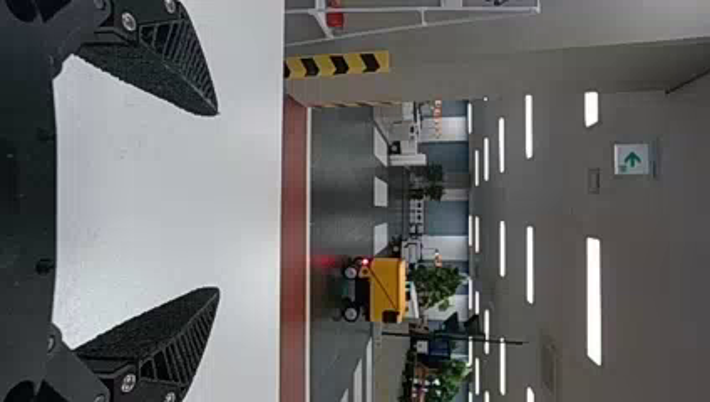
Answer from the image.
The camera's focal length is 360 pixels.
**Question:** Can you tell if the point at (x=625, y=17) is more than 4.4 m away from the camera? (yes/no)
**Answer:** No

**Question:** Can you tell if the point at (x=76, y=149) is more than 0.2 m away from the camera? (yes/no)
**Answer:** Yes

**Question:** Can you tell if the point at (x=310, y=367) is more than 2 m away from the camera? (yes/no)
**Answer:** Yes

**Question:** Can you tell if the point at (x=352, y=248) is more than 10 m away from the camera? (yes/no)
**Answer:** No

**Question:** Can you tell if the point at (x=347, y=138) is more than 3 m away from the camera? (yes/no)
**Answer:** Yes

**Question:** Can you tell if the point at (x=352, y=139) is more than 10 m away from the camera? (yes/no)
**Answer:** No

**Question:** What's the range from the camera to the point at (x=360, y=20)? Use a full sentence.
**Answer:** The range from the camera to the point at (x=360, y=20) is 2.18 m.

